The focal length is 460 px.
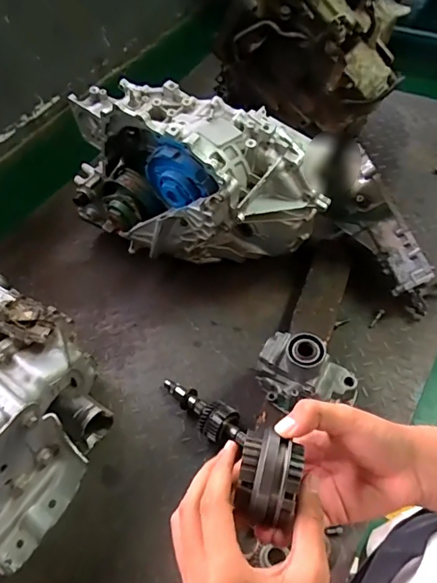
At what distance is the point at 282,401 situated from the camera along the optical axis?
0.829m

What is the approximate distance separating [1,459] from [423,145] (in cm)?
130.3

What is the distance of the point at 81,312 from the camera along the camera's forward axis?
41.88 inches

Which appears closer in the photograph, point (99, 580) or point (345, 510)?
point (345, 510)

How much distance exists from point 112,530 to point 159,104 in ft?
2.577

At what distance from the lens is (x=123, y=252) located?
1.114 meters

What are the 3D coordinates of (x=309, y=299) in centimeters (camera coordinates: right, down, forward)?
(19.3, 1.6, 97.2)

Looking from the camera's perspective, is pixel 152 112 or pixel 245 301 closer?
pixel 152 112

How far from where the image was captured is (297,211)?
0.908m

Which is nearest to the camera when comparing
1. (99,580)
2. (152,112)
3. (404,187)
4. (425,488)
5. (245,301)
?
(425,488)

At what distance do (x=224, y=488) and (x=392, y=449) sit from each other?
5.54 inches

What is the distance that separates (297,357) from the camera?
75.6 cm

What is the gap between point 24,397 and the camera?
0.623 meters

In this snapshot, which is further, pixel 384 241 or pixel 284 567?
pixel 384 241

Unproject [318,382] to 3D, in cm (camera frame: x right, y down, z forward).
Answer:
(17.0, 15.5, 77.9)

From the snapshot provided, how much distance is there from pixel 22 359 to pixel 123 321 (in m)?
0.378

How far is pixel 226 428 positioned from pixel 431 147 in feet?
3.328

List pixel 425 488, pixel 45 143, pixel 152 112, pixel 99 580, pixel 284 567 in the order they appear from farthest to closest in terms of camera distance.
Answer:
pixel 45 143 → pixel 152 112 → pixel 99 580 → pixel 425 488 → pixel 284 567

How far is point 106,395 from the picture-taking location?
924 mm

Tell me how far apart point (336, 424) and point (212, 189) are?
538 millimetres

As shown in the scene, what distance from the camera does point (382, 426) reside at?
37.0 cm

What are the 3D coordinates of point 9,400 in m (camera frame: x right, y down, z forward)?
(-0.272, 0.142, 0.599)

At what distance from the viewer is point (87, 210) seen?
1109 mm
